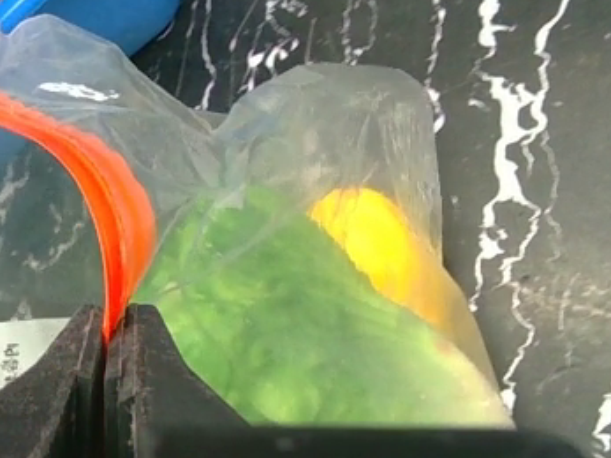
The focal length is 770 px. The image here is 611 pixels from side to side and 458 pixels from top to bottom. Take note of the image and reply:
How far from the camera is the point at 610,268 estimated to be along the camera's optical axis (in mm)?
367

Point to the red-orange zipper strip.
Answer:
(73, 143)

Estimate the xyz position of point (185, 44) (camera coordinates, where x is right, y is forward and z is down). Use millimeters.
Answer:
(-75, 471, -115)

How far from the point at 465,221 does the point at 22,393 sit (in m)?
0.321

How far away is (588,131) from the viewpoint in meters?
0.382

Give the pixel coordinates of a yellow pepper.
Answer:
[370,242]

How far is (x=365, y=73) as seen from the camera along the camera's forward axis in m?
0.417

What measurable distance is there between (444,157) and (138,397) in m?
0.328

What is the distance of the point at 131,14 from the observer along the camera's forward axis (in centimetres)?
43.3

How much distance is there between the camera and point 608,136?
37.9 centimetres

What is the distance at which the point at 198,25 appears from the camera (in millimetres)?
472

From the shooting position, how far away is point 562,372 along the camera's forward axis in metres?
0.364

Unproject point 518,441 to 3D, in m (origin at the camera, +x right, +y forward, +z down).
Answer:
(0.009, 0.036, 0.009)

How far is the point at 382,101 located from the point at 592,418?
174 mm

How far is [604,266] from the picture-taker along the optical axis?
367 mm
